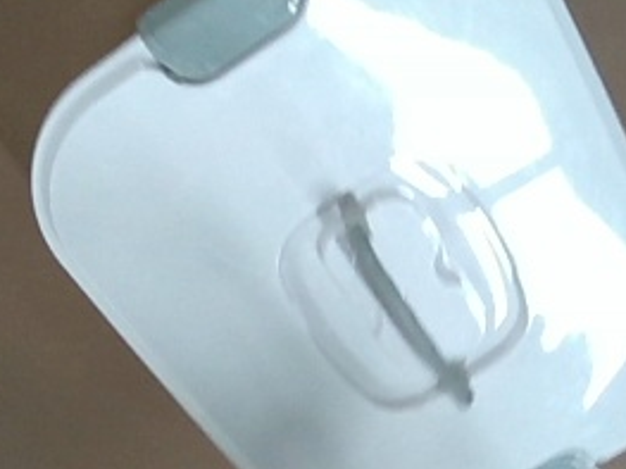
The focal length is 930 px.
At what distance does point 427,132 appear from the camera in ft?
1.31

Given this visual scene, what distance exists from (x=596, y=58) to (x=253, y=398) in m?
0.30

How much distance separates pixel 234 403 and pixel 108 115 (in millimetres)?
154

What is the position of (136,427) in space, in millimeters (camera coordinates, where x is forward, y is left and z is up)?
(614, 120, -131)

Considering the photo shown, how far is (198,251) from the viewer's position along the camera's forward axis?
0.40 metres

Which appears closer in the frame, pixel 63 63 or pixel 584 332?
pixel 584 332

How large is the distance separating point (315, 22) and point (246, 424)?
196 millimetres

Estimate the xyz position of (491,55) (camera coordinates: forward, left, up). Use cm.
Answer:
(39.1, -7.3, 7.3)

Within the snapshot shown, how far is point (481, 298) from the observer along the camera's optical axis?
0.44 metres

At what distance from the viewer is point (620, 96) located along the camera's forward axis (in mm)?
586

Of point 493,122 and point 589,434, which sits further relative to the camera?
point 589,434

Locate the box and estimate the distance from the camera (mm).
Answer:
(182,255), 401 mm

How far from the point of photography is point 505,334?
0.45m

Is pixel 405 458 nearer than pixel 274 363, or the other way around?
pixel 274 363

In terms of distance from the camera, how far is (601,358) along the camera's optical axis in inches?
18.54

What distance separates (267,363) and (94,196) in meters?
0.12

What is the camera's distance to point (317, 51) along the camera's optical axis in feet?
1.23

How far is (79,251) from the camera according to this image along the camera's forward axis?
390 mm
